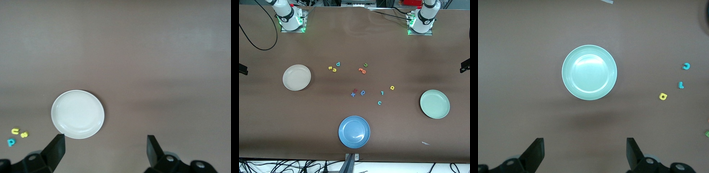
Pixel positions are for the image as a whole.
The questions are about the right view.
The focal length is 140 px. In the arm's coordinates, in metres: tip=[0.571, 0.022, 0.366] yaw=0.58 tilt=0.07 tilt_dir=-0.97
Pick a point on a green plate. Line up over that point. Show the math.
Green plate: pixel (589, 72)
Going straight down, the gripper lands at: (591, 89)
Error right in the picture ≈ -0.006 m
Error up in the picture ≈ 0.065 m
Picture right, in the arm's axes = (cos(yaw), sin(yaw)) = (cos(0.58), sin(0.58)) = (0.836, 0.548)
Picture up, in the arm's axes = (-sin(yaw), cos(yaw)) = (-0.548, 0.836)
Move = error right × picture right + error up × picture up = -0.006 × (0.836, 0.548) + 0.065 × (-0.548, 0.836) = (-0.041, 0.051) m
Target = tip + move = (0.571, 0.022) + (-0.041, 0.051) = (0.530, 0.073) m
Length of the move = √((-0.041)² + 0.051²) = 0.065 m
Lined up already (within 0.02 m)? 0.065 ≥ 0.02, so no
